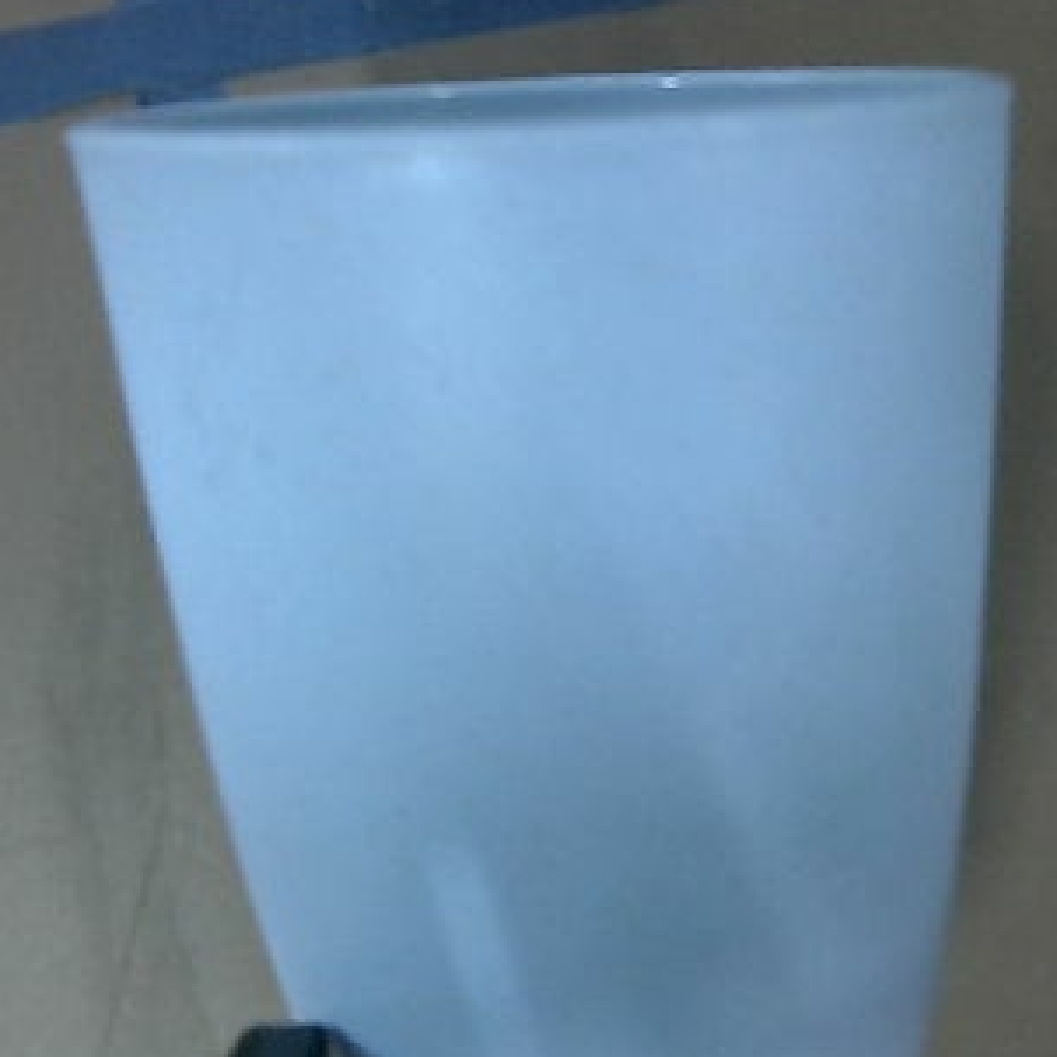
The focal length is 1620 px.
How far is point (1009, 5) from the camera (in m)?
0.186
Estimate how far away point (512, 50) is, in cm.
18.4
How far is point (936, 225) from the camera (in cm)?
14.3
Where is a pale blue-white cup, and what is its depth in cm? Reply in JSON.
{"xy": [561, 404], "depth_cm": 12.0}
